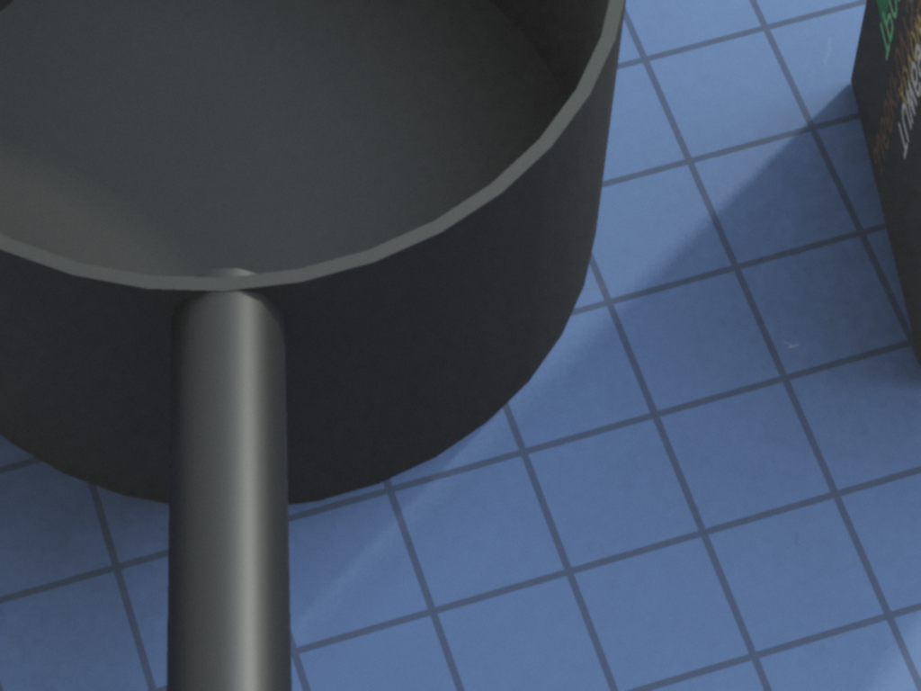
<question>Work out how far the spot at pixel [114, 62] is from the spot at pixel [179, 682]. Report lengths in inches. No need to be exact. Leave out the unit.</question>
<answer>9</answer>
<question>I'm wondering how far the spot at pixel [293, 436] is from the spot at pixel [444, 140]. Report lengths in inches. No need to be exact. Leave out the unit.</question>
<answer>4</answer>
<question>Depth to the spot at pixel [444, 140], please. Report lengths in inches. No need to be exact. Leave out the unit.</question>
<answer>28</answer>
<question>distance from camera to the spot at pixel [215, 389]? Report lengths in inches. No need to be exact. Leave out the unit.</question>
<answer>22</answer>
